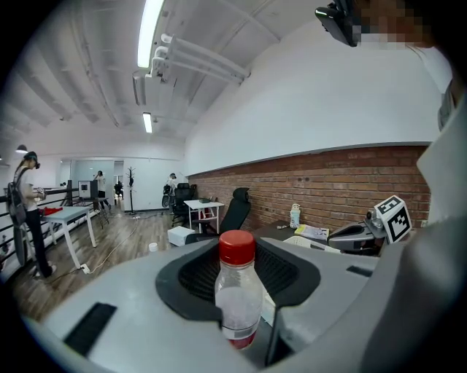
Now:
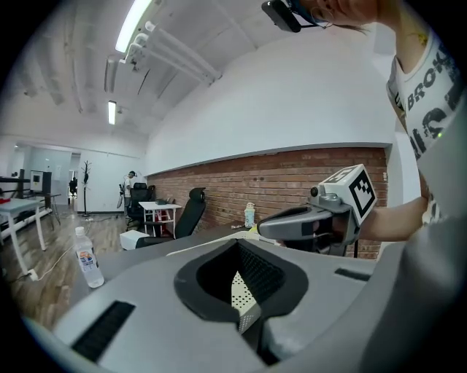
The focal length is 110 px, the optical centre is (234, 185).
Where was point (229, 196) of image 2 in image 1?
[273, 196]
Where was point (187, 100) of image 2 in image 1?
[219, 102]
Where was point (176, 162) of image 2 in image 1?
[217, 164]
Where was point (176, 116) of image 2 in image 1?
[210, 118]
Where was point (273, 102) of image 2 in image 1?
[312, 98]
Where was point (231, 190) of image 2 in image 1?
[275, 190]
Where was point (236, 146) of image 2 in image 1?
[278, 147]
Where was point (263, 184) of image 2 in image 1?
[308, 185]
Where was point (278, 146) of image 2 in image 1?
[323, 146]
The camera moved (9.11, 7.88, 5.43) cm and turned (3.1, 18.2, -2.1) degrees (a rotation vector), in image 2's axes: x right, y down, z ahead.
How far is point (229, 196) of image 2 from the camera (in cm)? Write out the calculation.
Match in image 1: (273, 196)
Lens distortion: small
With the camera's turn undone = (273, 196) rotated by (-3.1, -18.2, 2.1) degrees = (236, 202)
Parallax in x = 236 − 229 = 7 px, too small to triangulate
Depth by eye ≈ 124.6 cm
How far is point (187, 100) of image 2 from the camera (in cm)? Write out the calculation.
Match in image 1: (219, 102)
Lens distortion: too large to triangulate
Depth by eye ≈ 184.5 cm
